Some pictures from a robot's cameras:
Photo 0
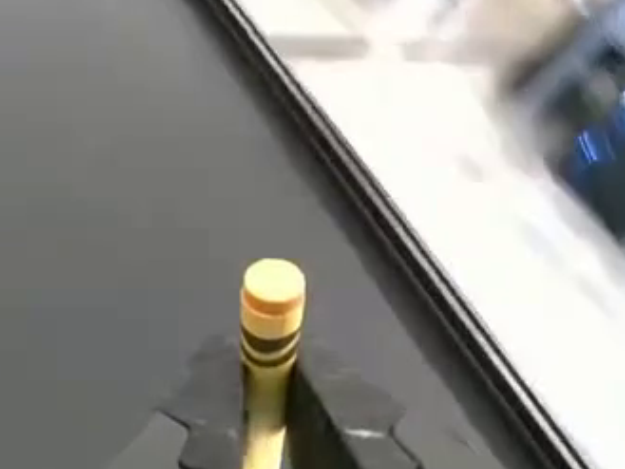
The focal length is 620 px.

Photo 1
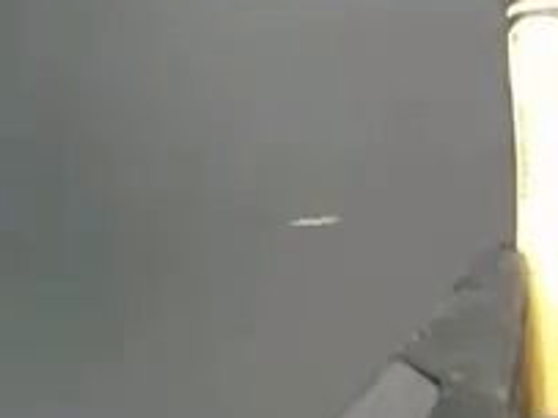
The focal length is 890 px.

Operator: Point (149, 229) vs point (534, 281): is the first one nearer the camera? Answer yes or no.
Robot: No
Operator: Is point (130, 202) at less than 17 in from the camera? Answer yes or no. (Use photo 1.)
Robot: Yes
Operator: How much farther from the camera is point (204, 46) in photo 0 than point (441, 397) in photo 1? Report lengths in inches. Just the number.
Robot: 16.6
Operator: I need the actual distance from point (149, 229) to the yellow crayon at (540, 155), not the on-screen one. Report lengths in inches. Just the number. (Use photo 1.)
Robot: 8.8
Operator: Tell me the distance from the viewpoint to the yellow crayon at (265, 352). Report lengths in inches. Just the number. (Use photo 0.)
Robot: 3.8
